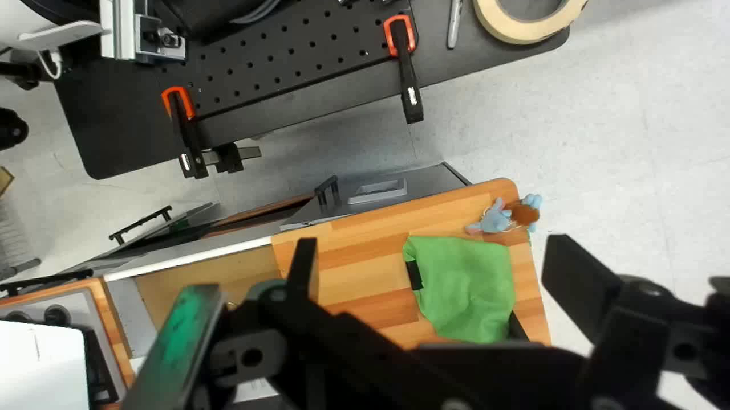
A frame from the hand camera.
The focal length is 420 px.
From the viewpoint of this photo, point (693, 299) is 1.26m away.
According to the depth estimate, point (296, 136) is 1.23m from the camera.
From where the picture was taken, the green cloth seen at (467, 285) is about 0.65m away.
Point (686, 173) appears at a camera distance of 1.18m.
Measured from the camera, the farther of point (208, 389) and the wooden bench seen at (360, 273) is the wooden bench seen at (360, 273).
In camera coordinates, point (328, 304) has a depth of 0.69m.
